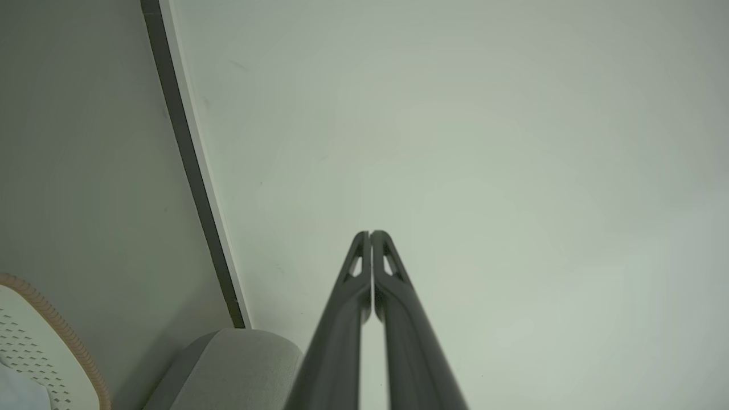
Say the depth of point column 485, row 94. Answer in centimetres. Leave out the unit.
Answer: 62.8
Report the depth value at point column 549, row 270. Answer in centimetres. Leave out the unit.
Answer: 84.0
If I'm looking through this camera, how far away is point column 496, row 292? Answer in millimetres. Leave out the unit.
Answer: 886
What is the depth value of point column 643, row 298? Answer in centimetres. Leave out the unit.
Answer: 87.7
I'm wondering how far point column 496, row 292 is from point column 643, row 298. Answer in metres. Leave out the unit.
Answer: 0.500
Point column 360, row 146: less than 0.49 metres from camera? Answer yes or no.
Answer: No.
